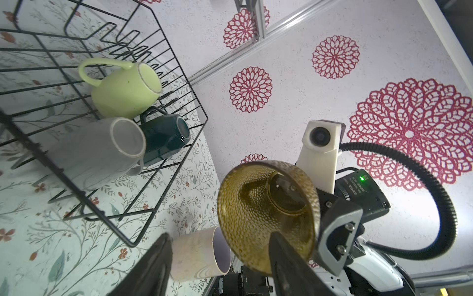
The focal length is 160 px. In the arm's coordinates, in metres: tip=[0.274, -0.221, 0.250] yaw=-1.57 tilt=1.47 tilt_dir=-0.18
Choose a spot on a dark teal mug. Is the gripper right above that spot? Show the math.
Dark teal mug: pixel (164, 143)
Spot straight below the gripper: below the image
Gap right in the image ≈ 0.030 m
Gap up in the image ≈ 0.206 m
Image right, in the arm's axes = (cos(yaw), sin(yaw)) = (cos(-1.57), sin(-1.57)) = (0.001, -1.000)
Image up, in the arm's axes = (-sin(yaw), cos(yaw)) = (1.000, 0.001)
Move = gap right * image right + gap up * image up = 0.030 * (0.001, -1.000) + 0.206 * (1.000, 0.001) = (0.206, -0.030) m
Target = tip + move = (0.274, -0.221) + (0.206, -0.030) = (0.480, -0.251) m
Distance to move = sqrt(0.206^2 + (-0.030)^2) = 0.208 m
Lined up (within 0.02 m)? 0.208 >= 0.02, so no
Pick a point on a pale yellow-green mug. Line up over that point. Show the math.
Pale yellow-green mug: pixel (122, 94)
Spot straight below the gripper: below the image
Gap right in the image ≈ -0.067 m
Gap up in the image ≈ 0.236 m
Image right, in the arm's axes = (cos(yaw), sin(yaw)) = (cos(-1.57), sin(-1.57)) = (0.001, -1.000)
Image up, in the arm's axes = (-sin(yaw), cos(yaw)) = (1.000, 0.001)
Move = gap right * image right + gap up * image up = -0.067 * (0.001, -1.000) + 0.236 * (1.000, 0.001) = (0.236, 0.067) m
Target = tip + move = (0.274, -0.221) + (0.236, 0.067) = (0.510, -0.154) m
Distance to move = sqrt(0.236^2 + 0.067^2) = 0.245 m
Lined up to begin with (within 0.02 m)? 0.245 >= 0.02, so no
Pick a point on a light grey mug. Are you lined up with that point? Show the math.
Light grey mug: pixel (102, 151)
Spot straight below the gripper: below the image
Gap right in the image ≈ -0.044 m
Gap up in the image ≈ 0.103 m
Image right, in the arm's axes = (cos(yaw), sin(yaw)) = (cos(-1.57), sin(-1.57)) = (0.001, -1.000)
Image up, in the arm's axes = (-sin(yaw), cos(yaw)) = (1.000, 0.001)
Move = gap right * image right + gap up * image up = -0.044 * (0.001, -1.000) + 0.103 * (1.000, 0.001) = (0.103, 0.044) m
Target = tip + move = (0.274, -0.221) + (0.103, 0.044) = (0.377, -0.177) m
Distance to move = sqrt(0.103^2 + 0.044^2) = 0.112 m
Lined up (within 0.02 m)? 0.112 >= 0.02, so no
